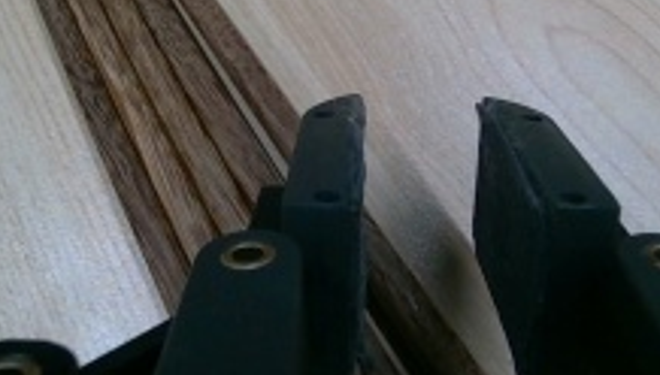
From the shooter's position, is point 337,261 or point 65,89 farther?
point 65,89

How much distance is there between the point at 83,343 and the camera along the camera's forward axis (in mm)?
115

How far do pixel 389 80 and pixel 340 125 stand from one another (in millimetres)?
44

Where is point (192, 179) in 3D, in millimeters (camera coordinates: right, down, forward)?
(-26, -2, 126)

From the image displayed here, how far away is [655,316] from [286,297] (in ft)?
0.11

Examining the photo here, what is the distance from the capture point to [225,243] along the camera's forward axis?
73 mm

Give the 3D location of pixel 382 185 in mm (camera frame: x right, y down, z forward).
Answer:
(10, 0, 122)

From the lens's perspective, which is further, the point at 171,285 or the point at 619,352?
the point at 171,285

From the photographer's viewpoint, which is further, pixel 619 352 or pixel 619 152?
pixel 619 152

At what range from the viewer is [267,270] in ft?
0.23

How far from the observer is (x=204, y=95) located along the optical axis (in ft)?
0.43

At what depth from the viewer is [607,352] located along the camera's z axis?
2.74 inches

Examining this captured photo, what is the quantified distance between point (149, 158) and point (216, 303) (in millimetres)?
69

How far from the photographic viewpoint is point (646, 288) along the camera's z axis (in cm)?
6.3

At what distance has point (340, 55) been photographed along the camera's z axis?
13.4 cm

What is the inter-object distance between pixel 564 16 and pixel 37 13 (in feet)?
0.38

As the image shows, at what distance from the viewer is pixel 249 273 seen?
0.07m
